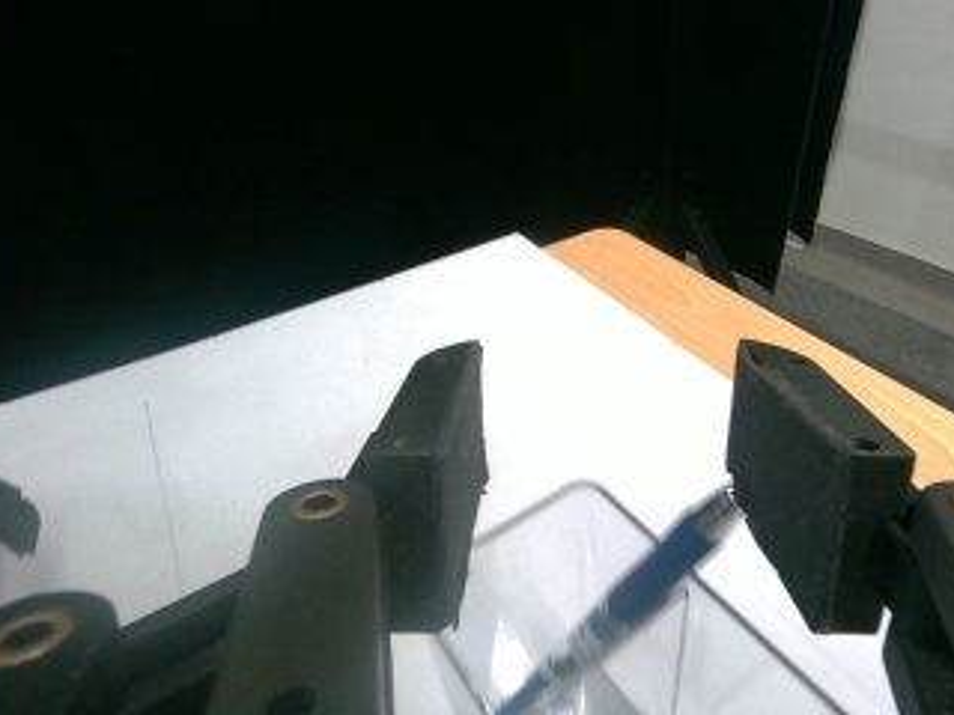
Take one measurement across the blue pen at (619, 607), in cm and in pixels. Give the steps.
True size ~ 1.2 cm
Edges: (606, 594), (640, 628)
Size in the image = sqrt((640 - 606)**2 + (628 - 594)**2) = 48 px
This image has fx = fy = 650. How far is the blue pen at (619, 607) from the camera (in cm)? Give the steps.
Distance from the camera = focal length * true size / size in the image = 650 * 1.2 / 48 = 16.2 cm
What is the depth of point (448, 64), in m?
0.98
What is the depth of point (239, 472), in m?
0.34
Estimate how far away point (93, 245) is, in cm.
79.9
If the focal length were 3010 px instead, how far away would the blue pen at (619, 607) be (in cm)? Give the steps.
Distance from the camera = focal length * true size / size in the image = 3010 * 1.2 / 48 = 75.2 cm
